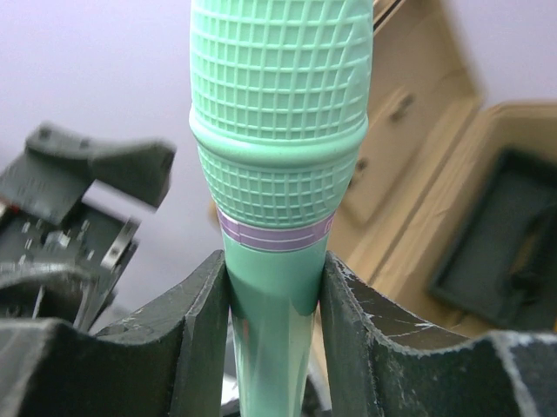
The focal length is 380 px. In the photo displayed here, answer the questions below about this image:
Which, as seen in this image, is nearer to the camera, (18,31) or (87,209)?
(87,209)

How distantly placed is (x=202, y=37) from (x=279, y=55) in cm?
1.6

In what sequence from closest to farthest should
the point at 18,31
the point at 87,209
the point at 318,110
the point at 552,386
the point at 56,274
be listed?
1. the point at 552,386
2. the point at 318,110
3. the point at 56,274
4. the point at 87,209
5. the point at 18,31

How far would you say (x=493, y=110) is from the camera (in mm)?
574

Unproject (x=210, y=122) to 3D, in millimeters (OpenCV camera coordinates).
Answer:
(-14, -18, 78)

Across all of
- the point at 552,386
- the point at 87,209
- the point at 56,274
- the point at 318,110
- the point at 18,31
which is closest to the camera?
the point at 552,386

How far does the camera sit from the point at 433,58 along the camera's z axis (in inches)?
21.40

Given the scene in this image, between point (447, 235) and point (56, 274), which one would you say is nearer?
point (56, 274)

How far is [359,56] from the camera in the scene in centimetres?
7.3

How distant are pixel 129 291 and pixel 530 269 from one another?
62.3 cm

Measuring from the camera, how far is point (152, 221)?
24.00 inches

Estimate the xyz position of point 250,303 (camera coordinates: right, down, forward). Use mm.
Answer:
(-9, 29, 115)

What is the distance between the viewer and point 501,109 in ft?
1.867

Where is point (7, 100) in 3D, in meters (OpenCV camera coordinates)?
(-0.348, -0.139, 0.482)

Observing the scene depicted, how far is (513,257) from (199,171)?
0.473 m

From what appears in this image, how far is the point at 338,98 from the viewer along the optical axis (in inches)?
2.91

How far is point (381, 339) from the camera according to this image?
0.209ft

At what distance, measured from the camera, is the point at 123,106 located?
514mm

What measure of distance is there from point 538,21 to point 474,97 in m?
0.170

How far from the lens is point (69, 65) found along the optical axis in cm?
47.6

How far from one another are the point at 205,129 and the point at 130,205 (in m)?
0.545

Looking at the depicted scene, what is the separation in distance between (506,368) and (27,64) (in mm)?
579

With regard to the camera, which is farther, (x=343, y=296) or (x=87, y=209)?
(x=87, y=209)
